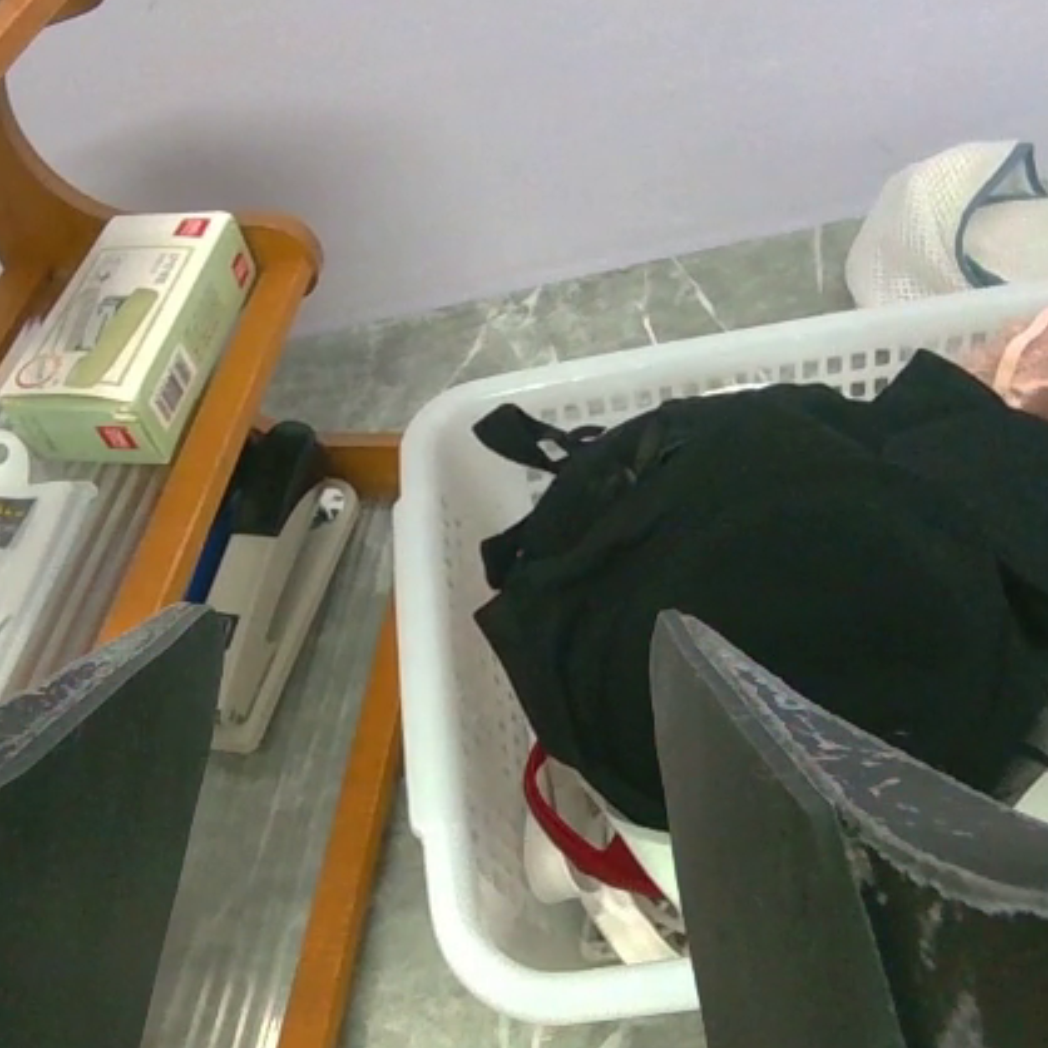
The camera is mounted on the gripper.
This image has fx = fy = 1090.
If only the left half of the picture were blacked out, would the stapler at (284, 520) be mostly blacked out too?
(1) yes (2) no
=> 1
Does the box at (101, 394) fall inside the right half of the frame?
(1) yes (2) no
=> 2
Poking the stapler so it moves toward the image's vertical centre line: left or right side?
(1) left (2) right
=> 1
